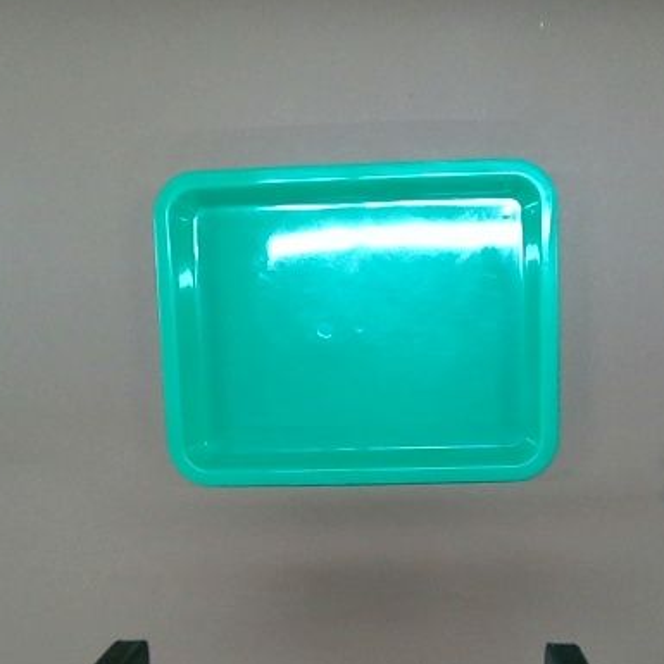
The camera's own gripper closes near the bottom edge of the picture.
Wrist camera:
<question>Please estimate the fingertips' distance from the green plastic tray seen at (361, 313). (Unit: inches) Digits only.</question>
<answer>17.3</answer>
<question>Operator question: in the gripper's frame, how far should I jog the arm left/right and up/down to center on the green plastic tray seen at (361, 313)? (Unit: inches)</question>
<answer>0.7 left / 4.2 up</answer>
